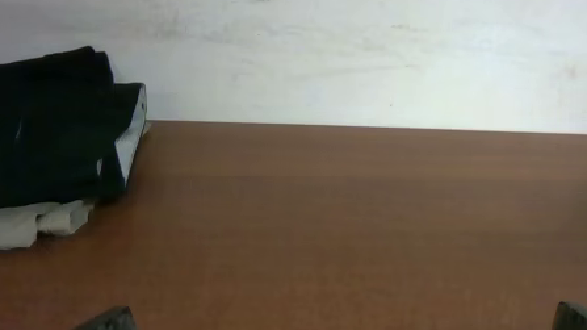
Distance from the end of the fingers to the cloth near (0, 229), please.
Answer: 0.374 metres
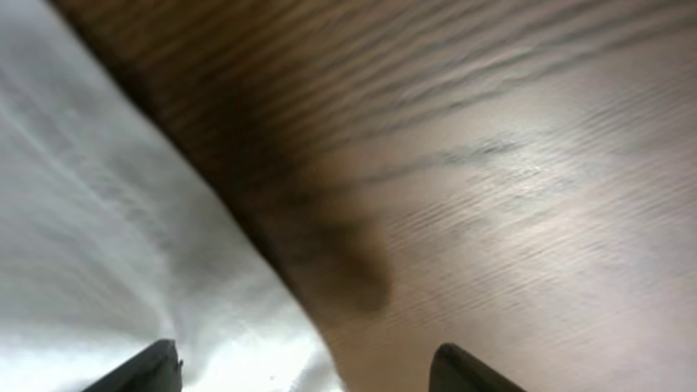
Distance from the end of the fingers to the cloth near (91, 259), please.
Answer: 0.056 metres
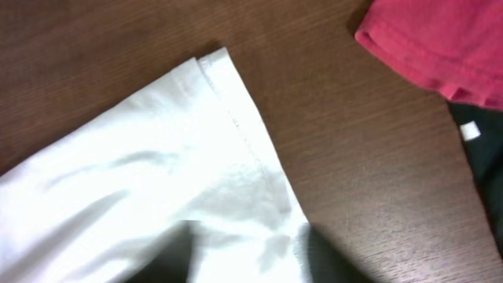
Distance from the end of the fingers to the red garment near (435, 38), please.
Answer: 0.179 metres
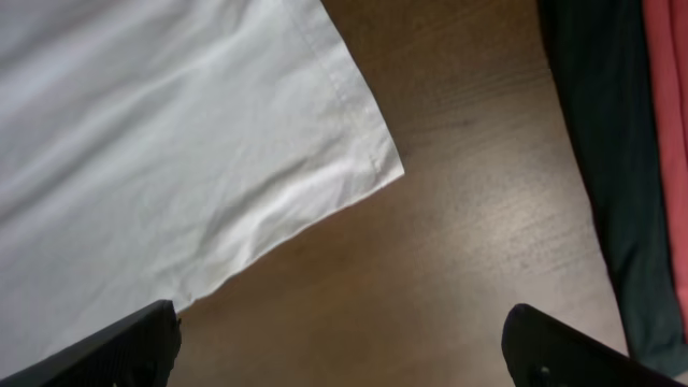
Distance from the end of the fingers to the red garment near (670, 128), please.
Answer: 0.290 metres
